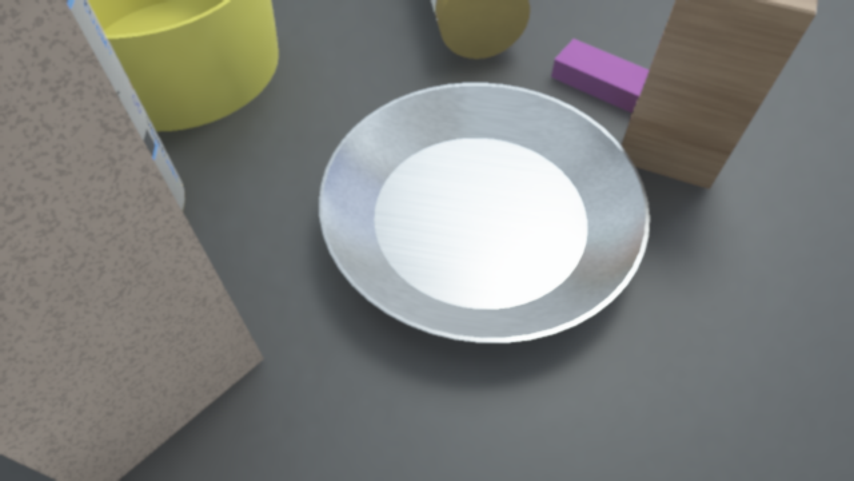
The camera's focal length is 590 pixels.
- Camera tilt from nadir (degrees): 35
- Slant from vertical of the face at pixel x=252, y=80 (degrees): 5
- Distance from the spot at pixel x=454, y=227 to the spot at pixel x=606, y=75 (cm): 12.5
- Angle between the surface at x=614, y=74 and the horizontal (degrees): 0
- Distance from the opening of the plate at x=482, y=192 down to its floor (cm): 1.6
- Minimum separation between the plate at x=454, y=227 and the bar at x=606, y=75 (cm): 3.6
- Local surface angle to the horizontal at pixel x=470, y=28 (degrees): 90
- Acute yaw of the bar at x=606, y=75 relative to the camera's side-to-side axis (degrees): 36
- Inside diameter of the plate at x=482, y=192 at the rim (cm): 14.1
